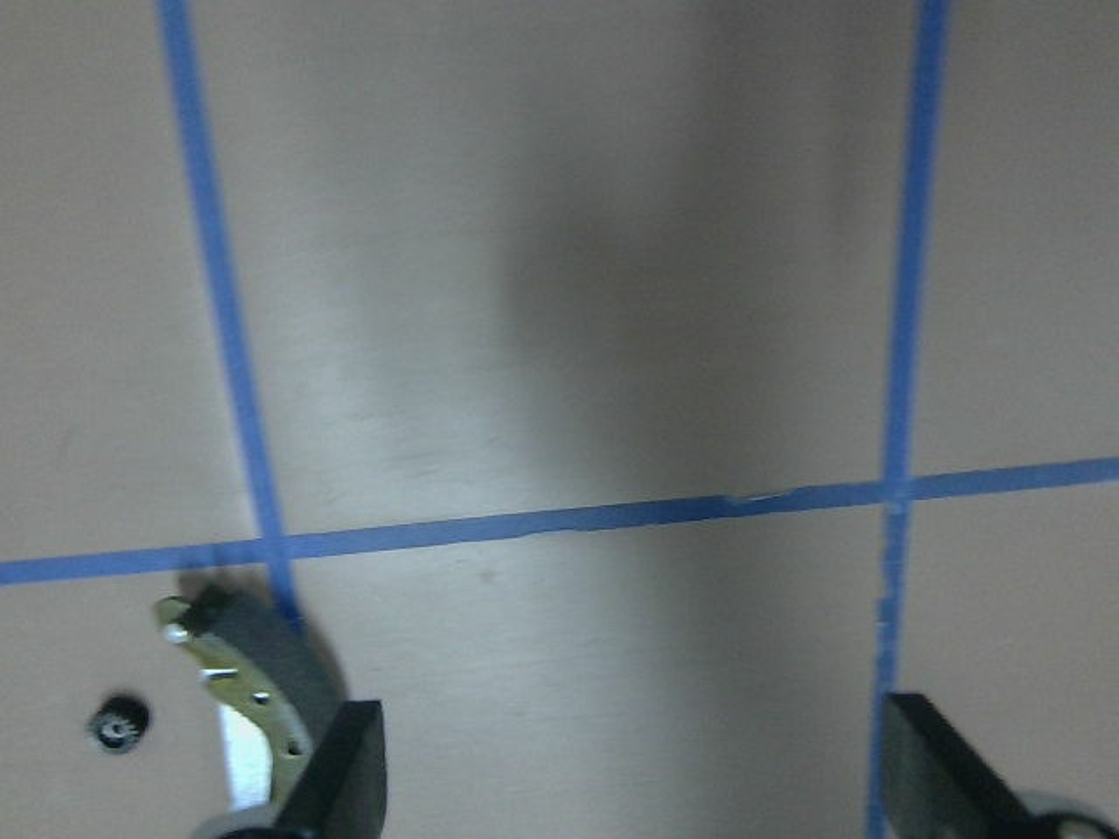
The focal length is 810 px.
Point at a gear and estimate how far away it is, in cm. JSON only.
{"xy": [116, 722], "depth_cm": 32.2}
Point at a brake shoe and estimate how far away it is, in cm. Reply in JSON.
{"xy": [245, 656], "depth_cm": 29.1}
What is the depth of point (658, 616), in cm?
31.6
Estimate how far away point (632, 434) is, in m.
0.292
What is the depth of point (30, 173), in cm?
26.0
